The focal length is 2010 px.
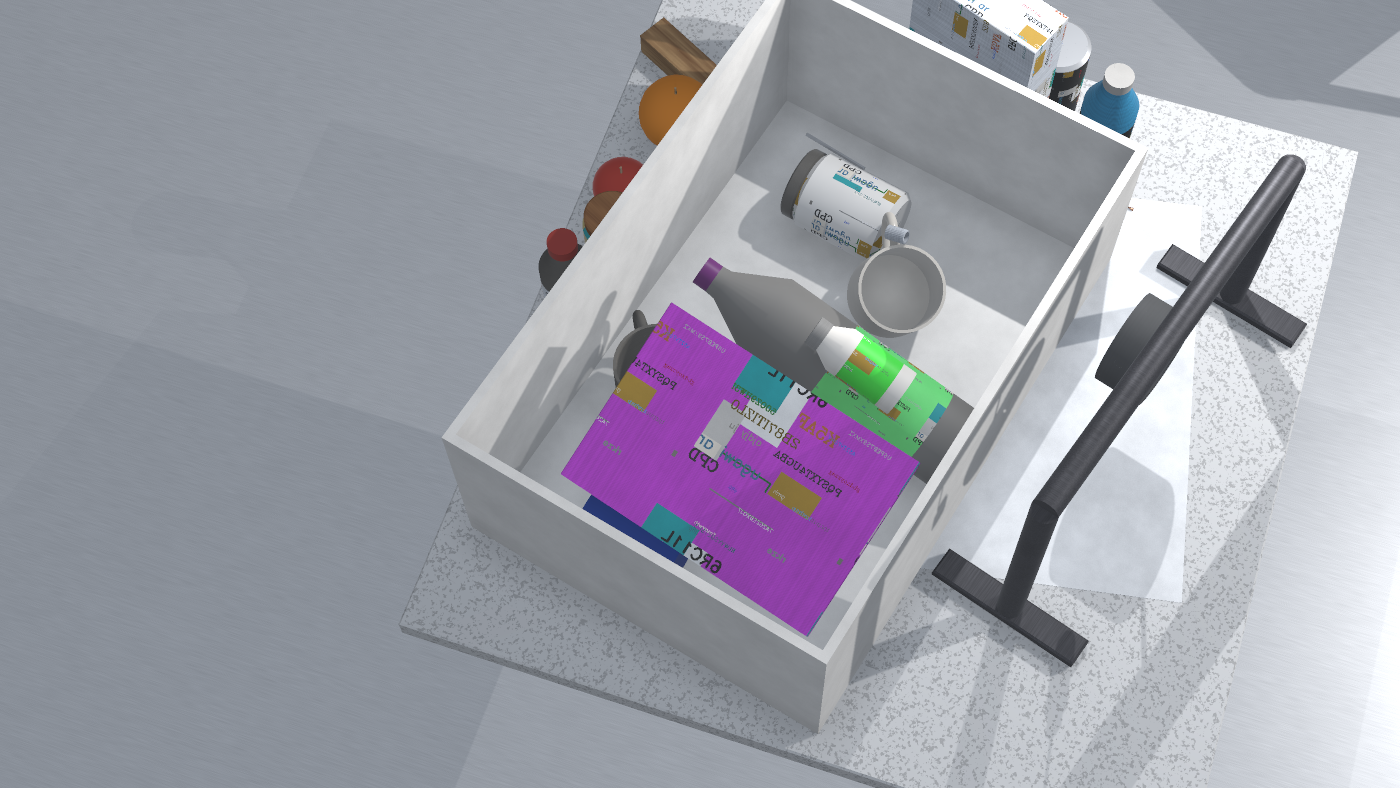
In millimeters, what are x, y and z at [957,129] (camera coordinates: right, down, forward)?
(263, -270, 2056)

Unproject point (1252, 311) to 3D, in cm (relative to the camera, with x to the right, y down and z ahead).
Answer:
(56.9, -8.5, 207.1)

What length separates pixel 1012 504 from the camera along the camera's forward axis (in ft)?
6.557

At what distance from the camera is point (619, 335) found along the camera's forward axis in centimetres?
208.3

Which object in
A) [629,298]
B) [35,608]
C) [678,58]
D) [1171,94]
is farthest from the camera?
[1171,94]

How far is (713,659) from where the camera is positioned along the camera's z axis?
1.896 metres

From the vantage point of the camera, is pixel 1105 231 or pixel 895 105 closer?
pixel 1105 231

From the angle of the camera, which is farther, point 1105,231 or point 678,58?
point 678,58

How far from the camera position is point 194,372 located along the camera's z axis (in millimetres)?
2778

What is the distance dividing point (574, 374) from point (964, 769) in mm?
543

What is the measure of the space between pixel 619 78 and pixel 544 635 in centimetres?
123.5

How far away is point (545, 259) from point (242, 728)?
0.917m

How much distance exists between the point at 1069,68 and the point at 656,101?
430mm

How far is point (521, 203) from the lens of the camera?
2.882 meters

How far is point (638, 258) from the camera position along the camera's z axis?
2.015 meters

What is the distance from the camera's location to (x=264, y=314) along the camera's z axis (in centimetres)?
281.4

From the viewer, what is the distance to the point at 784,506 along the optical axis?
1860 millimetres

